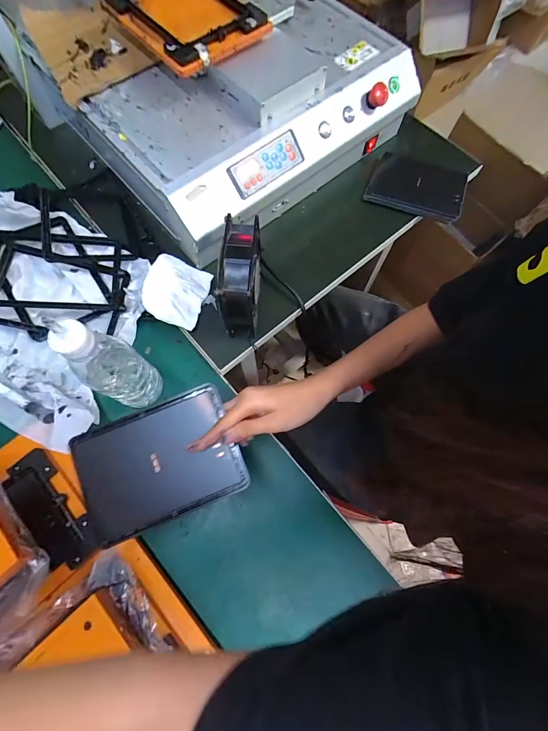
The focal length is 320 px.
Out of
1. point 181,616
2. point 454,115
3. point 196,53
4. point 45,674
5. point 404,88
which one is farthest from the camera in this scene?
point 454,115

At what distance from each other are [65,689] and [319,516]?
0.324 m

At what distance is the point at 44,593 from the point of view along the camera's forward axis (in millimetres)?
354

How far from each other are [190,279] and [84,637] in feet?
1.407

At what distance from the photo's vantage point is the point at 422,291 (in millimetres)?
963

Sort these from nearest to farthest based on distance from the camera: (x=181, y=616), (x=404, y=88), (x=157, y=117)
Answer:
(x=181, y=616) → (x=157, y=117) → (x=404, y=88)

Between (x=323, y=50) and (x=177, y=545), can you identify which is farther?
(x=323, y=50)

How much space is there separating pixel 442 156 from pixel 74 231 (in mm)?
634

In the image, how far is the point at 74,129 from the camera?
22.68 inches

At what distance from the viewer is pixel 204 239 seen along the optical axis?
435 millimetres

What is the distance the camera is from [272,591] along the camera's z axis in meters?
0.387

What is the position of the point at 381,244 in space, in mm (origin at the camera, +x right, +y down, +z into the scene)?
(174, -195, 518)

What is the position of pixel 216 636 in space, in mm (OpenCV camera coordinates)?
(-64, 300, 354)

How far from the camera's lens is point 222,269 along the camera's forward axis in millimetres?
378

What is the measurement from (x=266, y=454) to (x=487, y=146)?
3.095 feet

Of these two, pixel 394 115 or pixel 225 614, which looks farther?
pixel 394 115

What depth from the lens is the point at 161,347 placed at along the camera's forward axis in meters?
0.477

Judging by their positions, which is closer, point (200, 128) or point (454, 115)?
point (200, 128)

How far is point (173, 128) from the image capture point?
0.440 metres

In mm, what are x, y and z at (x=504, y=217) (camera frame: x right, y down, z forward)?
(664, -426, 921)

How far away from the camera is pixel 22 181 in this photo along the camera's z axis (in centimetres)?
57.7

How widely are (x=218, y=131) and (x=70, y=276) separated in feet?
0.951

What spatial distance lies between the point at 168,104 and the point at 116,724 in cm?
61.0
